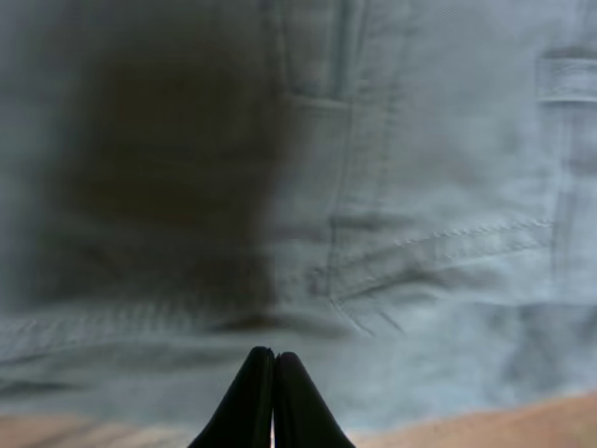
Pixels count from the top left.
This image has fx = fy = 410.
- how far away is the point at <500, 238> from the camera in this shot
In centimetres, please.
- Roughly 12.7 cm.
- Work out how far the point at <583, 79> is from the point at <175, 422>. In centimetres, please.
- That's roughly 16.1 cm.
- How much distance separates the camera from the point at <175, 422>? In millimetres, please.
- That's 131 mm.
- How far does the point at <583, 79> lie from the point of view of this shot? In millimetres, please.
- Roughly 116 mm from the viewpoint.
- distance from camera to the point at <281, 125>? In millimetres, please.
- The depth is 100 mm.
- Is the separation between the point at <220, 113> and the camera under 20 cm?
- yes
